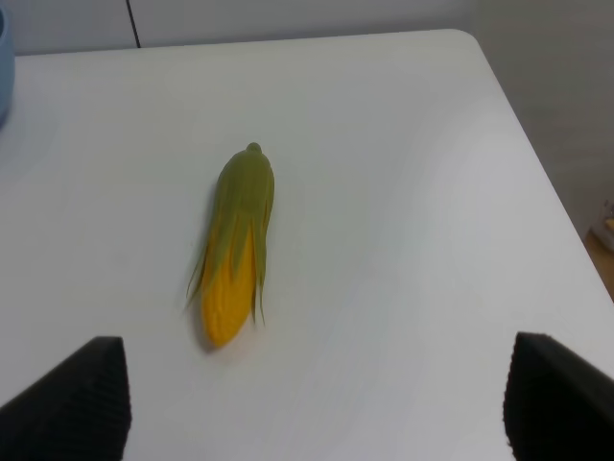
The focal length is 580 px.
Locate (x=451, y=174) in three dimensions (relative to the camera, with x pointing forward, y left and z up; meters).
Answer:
(0.532, -0.134, 0.055)

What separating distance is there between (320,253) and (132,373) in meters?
0.17

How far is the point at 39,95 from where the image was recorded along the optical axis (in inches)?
23.94

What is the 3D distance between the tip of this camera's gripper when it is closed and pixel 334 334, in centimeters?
31.3

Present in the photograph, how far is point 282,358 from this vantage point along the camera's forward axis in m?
0.42

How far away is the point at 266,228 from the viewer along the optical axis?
1.530ft

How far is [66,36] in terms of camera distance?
637 mm

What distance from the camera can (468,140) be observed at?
561mm

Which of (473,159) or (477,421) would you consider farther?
(473,159)

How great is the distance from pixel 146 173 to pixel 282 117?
0.484ft

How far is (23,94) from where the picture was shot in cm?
61.0

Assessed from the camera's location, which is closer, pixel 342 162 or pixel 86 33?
pixel 342 162

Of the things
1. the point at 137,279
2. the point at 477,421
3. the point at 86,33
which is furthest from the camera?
the point at 86,33

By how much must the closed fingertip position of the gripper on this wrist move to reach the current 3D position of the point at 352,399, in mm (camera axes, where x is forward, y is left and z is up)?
(277, -28, -82)

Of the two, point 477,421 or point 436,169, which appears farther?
point 436,169

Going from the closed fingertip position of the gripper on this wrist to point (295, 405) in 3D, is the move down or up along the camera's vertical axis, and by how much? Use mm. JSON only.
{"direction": "down", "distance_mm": 86}

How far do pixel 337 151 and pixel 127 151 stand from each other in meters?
0.20

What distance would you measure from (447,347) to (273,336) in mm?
127

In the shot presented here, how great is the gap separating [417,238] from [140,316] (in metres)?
0.23

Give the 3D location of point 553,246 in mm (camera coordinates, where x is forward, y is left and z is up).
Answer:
(476, -203, -10)

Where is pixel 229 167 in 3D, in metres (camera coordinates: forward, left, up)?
(0.493, 0.064, 0.057)

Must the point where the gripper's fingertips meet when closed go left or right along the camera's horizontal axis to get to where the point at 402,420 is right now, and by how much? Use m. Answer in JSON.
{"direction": "right", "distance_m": 0.060}

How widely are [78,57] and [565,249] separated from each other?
54.0 centimetres

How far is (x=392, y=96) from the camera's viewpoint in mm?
606

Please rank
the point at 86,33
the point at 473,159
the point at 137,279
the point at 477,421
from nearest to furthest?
the point at 477,421
the point at 137,279
the point at 473,159
the point at 86,33

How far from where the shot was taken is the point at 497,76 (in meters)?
0.77

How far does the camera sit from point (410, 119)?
1.909 feet
